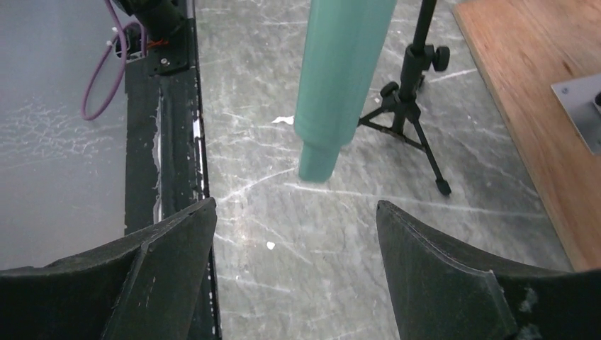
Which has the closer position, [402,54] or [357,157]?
[357,157]

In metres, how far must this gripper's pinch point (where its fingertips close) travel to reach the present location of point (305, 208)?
0.243

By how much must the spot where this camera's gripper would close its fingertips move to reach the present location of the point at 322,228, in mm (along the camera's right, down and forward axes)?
(26, 55, 228)

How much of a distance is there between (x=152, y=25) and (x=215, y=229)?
0.360 meters

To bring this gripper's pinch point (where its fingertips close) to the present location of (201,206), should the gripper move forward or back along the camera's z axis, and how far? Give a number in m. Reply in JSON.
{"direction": "back", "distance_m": 0.018}

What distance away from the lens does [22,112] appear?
0.527 m

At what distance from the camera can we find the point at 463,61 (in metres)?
0.436

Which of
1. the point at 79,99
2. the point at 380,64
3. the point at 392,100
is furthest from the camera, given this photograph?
the point at 79,99

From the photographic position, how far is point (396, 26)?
476 mm

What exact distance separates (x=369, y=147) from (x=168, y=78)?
13.69 inches

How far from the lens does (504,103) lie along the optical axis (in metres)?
0.388

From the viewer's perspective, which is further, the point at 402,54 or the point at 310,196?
the point at 402,54

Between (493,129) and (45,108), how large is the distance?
0.703m

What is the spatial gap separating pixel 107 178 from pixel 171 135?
0.362ft

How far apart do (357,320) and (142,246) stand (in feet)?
0.999

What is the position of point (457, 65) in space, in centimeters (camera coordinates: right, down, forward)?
(21.5, -14.7, 43.4)

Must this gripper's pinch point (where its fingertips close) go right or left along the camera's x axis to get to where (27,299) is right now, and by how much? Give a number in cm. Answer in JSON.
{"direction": "left", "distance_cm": 4.0}

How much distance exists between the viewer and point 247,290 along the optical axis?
364 millimetres

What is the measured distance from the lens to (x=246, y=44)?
0.510m

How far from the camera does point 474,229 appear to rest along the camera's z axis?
35.1cm

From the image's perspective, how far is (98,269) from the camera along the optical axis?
0.219 ft

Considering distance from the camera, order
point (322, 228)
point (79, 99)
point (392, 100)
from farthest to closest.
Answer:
point (79, 99) > point (322, 228) > point (392, 100)

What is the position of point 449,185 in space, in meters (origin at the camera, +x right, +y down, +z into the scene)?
(0.175, 0.021, 0.374)

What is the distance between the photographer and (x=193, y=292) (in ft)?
0.397

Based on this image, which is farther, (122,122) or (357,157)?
(122,122)

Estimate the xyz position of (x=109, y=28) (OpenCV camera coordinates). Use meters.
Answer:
(-0.370, -0.263, 0.572)

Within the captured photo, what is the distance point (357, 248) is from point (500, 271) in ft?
1.019
